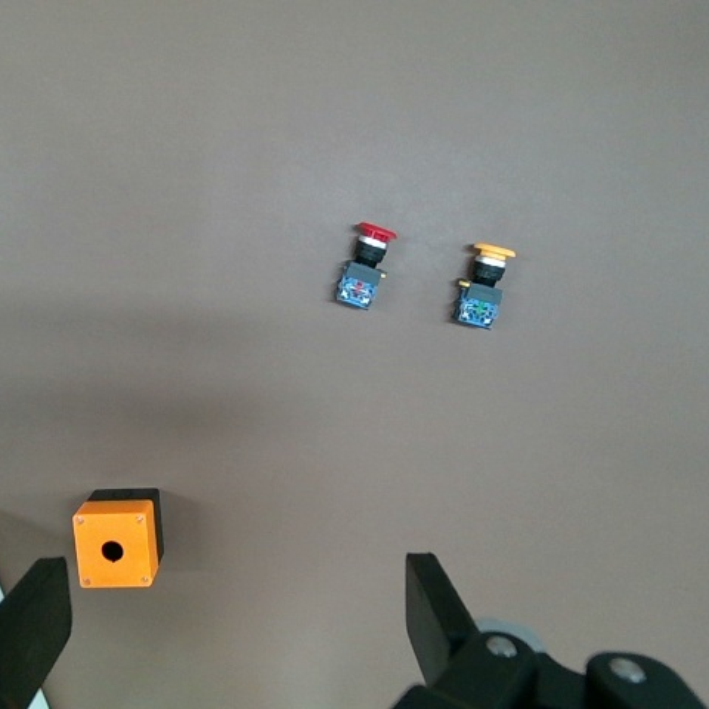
Prompt: depth from camera for the orange-yellow-capped button @ [482, 285]
Response: Close to 0.539 m.

Prompt: How far is the red-capped button @ [367, 268] in front of your fingers, counting only the direction they point?
Response: That'd be 0.389 m.

Prompt: Looking at this frame, should the TCP go left to align with the orange-yellow-capped button @ [482, 285]?
Response: no

